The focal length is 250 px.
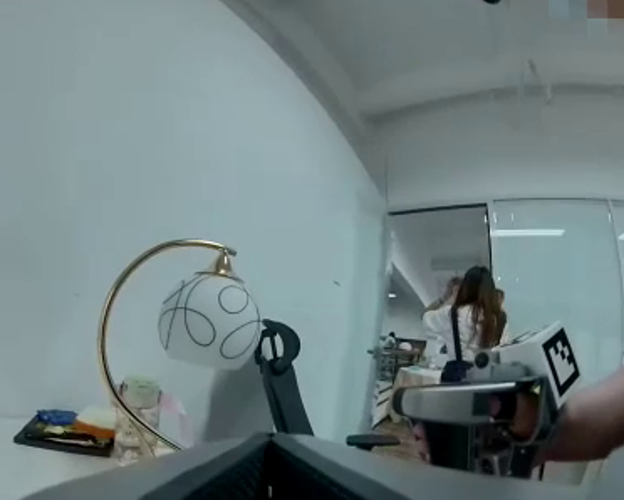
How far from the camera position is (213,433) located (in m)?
0.71

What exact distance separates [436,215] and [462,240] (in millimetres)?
391

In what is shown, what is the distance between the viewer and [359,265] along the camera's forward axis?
1904 mm

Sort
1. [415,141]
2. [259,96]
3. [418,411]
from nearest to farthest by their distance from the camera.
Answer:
1. [418,411]
2. [259,96]
3. [415,141]

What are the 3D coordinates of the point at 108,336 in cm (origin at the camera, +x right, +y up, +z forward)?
(-53.3, -20.7, 50.3)

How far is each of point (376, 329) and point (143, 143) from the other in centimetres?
210.1

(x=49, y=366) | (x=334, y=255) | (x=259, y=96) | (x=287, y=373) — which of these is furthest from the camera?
(x=334, y=255)

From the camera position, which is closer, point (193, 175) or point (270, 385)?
point (270, 385)

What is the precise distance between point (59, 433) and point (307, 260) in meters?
1.21

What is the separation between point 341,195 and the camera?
5.697 ft

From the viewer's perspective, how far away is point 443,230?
8.138 ft

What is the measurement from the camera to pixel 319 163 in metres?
1.53

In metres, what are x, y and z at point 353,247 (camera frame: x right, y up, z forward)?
(0.289, 0.021, 1.816)

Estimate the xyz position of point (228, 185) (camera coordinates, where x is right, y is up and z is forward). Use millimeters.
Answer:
(-308, 256, 943)

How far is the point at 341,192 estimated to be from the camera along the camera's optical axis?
1.74 m

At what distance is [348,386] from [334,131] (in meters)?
1.80

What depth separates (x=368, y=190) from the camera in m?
2.17

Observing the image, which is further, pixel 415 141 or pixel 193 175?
pixel 415 141

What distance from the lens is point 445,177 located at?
2298 mm

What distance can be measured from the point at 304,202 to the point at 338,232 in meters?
0.38

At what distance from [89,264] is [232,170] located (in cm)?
62.7

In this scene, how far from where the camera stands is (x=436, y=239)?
2.57m

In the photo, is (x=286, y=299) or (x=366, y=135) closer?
(x=286, y=299)
